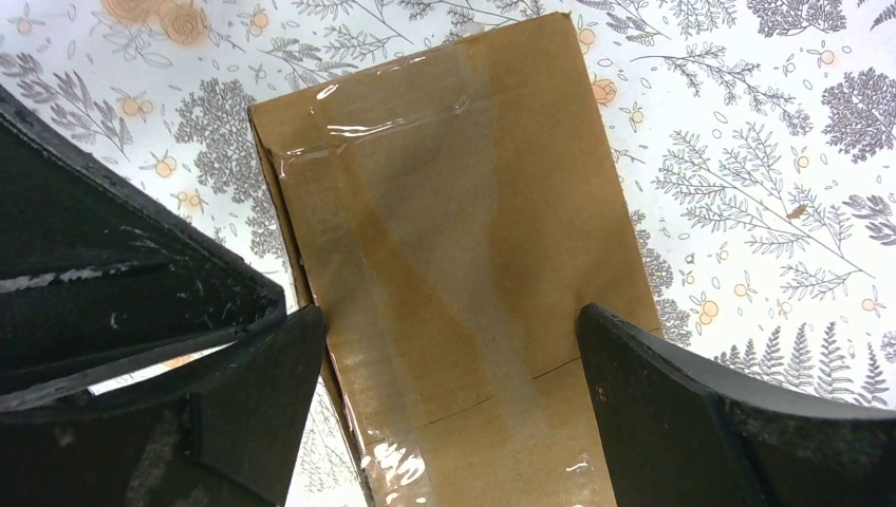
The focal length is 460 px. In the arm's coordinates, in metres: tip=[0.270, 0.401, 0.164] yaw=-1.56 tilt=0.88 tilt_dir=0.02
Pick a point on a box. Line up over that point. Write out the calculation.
Box: at (440, 171)
Going straight down, the gripper lands at: (449, 314)
Error right in the picture ≈ -0.003 m
Error up in the picture ≈ 0.047 m
Picture right, in the arm's axes = (cos(yaw), sin(yaw)) = (cos(-1.56), sin(-1.56)) = (0.011, -1.000)
Picture up, in the arm's axes = (-sin(yaw), cos(yaw)) = (1.000, 0.011)
Move = error right · picture right + error up · picture up = -0.003 · (0.011, -1.000) + 0.047 · (1.000, 0.011) = (0.047, 0.004) m
Target = tip + move = (0.270, 0.401) + (0.047, 0.004) = (0.317, 0.405) m
Distance to move = √(0.047² + 0.004²) = 0.047 m
Lined up before the move (within 0.02 m)? 0.047 ≥ 0.02, so no
